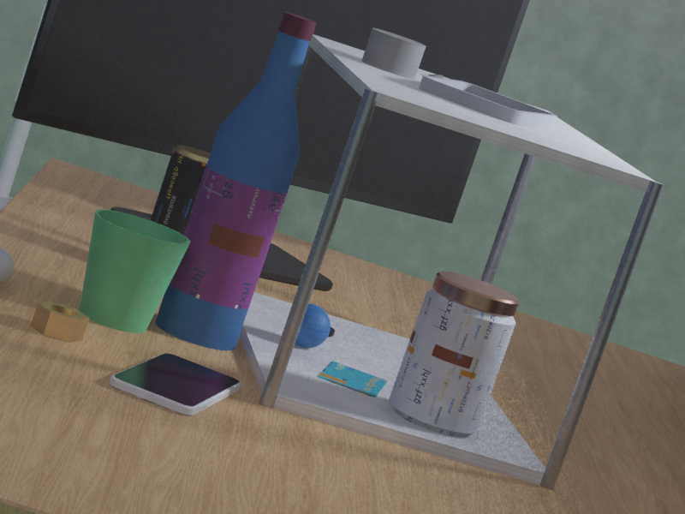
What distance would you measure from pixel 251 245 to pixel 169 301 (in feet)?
0.298

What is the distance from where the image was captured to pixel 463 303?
190.6cm

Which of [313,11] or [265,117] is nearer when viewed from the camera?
[265,117]

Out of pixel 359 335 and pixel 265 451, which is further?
pixel 359 335

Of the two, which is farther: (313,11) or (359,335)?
(313,11)

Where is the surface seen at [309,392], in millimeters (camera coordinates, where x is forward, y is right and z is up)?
(1912, -28, -115)

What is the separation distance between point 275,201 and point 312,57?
49.2 cm

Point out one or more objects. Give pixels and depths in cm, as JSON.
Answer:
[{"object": "cap", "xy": [393, 53], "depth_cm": 206.2}, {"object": "phone", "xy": [175, 384], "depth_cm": 179.7}]

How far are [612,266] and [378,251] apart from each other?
0.531 m

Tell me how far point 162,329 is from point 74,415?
372mm

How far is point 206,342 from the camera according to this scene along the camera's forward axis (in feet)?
6.555

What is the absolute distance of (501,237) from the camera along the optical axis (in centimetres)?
228.1

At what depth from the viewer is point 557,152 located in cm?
185.2

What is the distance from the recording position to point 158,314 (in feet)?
6.630

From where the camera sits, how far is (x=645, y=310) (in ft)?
16.662

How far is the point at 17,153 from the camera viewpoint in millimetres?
3376

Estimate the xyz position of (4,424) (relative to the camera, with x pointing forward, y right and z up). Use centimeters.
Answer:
(155.9, -23.4, -11.6)

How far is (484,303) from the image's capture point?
6.248 feet
